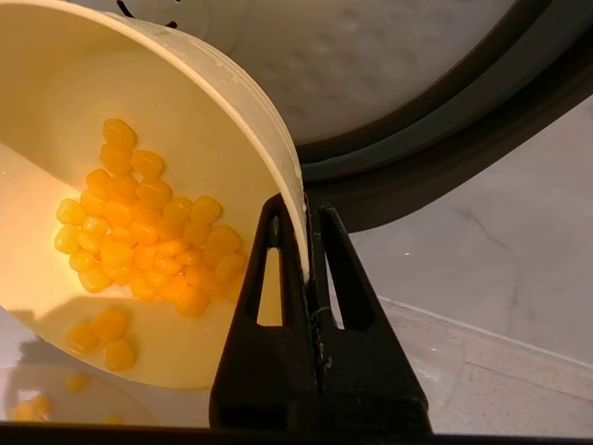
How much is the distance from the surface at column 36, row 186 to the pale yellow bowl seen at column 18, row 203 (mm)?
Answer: 11 millimeters
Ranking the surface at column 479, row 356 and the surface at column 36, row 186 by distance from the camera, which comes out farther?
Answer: the surface at column 479, row 356
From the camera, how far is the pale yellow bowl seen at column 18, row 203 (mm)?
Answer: 176 millimeters
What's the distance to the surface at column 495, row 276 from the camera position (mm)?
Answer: 400 millimeters
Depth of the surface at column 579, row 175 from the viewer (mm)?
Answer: 340 millimeters
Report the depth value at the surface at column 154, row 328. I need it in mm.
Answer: 193 millimeters
